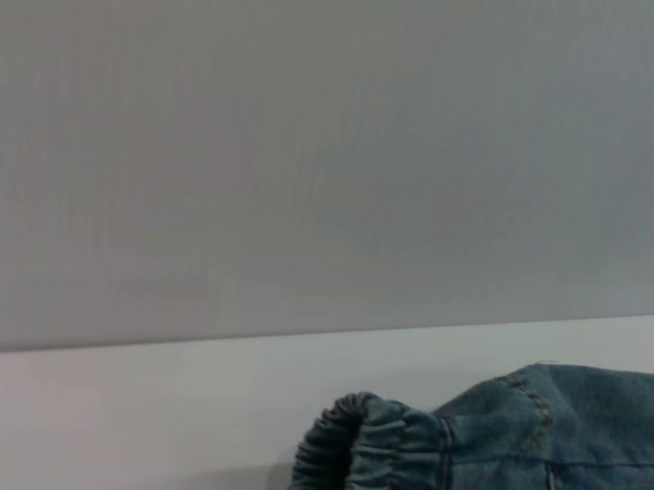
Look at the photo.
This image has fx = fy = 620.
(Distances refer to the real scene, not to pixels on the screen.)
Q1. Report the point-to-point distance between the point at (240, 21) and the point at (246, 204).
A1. Around 0.092 m, point to point.

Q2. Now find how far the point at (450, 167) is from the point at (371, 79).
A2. 0.076 m or so.

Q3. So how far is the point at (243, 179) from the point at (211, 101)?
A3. Around 0.044 m.

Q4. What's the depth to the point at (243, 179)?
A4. Close to 0.308 m.

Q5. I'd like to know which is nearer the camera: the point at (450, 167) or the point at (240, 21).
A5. the point at (240, 21)

